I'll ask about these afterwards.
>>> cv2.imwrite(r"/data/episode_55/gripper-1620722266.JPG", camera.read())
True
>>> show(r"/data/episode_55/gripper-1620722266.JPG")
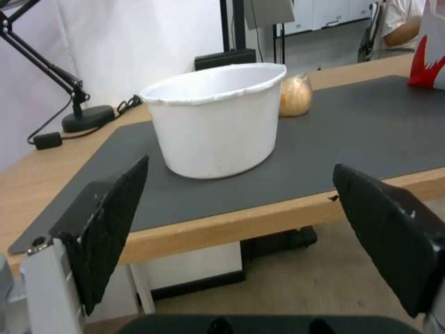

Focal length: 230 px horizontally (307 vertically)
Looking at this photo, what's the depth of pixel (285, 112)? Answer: 47.1 centimetres.
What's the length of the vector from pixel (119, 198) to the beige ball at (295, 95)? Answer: 42.2 centimetres.
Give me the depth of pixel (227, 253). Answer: 112.6 centimetres.
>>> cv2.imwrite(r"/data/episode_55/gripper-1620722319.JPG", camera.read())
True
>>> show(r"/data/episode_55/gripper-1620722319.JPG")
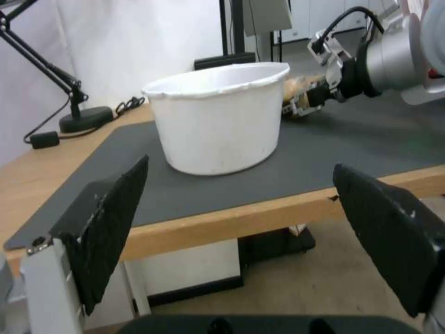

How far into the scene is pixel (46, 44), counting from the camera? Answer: 71.6 centimetres.
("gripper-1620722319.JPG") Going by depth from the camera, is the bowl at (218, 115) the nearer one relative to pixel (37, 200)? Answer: Yes.
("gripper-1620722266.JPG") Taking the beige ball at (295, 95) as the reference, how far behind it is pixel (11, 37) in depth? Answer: 12.5 centimetres.
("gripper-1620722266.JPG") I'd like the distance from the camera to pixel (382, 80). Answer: 61.2 centimetres.
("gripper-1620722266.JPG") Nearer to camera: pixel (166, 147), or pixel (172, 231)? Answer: Pixel (172, 231).
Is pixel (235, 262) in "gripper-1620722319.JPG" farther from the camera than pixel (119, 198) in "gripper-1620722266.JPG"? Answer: Yes.
